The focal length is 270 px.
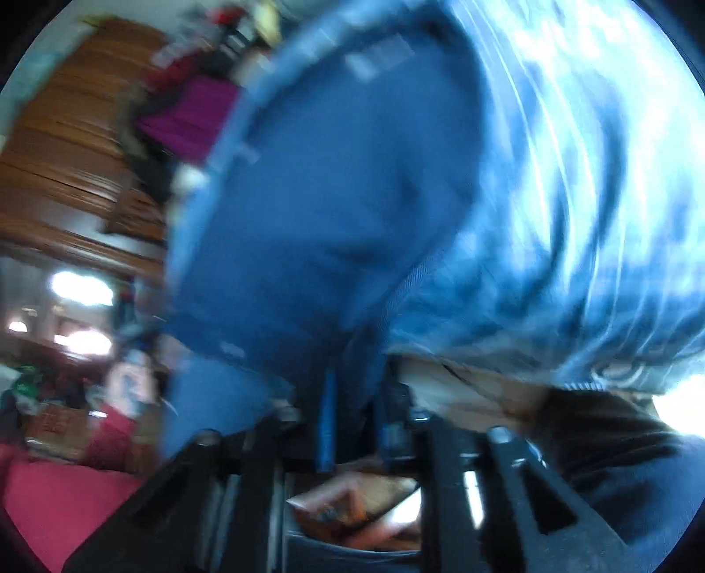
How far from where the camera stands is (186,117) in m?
0.900

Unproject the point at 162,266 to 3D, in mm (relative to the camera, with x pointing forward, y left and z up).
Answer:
(1448, 1248, 205)

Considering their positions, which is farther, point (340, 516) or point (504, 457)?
point (340, 516)

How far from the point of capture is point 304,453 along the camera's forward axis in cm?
6.8

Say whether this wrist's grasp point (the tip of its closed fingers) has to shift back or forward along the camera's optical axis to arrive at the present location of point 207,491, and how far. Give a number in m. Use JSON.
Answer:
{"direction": "back", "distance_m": 0.081}

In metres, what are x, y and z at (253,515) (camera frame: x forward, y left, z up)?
(0.044, 0.023, -0.049)

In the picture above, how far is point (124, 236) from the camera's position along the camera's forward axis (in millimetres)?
1195

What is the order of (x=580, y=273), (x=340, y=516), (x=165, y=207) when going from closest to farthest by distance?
(x=580, y=273) → (x=340, y=516) → (x=165, y=207)

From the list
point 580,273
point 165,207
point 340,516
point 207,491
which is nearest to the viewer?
point 207,491

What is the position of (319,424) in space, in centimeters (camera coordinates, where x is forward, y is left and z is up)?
(7.7, 1.1, -3.9)

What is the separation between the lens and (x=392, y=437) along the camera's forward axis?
0.237 feet

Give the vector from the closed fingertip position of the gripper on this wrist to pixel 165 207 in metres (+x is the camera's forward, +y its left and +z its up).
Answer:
(1.057, 1.054, 0.533)

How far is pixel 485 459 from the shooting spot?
0.062 meters

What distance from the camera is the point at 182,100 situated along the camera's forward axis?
2.817ft

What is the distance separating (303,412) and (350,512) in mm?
706

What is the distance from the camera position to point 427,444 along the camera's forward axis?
6.7cm

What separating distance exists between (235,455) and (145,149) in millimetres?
1508

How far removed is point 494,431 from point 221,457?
0.263 ft

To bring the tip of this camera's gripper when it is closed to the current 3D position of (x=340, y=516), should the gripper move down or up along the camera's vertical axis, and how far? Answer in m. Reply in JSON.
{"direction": "down", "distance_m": 0.555}

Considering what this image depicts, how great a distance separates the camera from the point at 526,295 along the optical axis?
0.106m

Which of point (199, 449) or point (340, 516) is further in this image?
point (340, 516)

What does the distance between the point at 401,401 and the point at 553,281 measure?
3.21 inches

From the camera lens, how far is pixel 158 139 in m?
0.864

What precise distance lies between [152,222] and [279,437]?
5.874 feet

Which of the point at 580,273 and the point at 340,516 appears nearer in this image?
the point at 580,273

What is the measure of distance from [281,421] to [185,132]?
1.399 meters

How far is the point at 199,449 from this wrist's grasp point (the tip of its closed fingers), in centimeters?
8.2
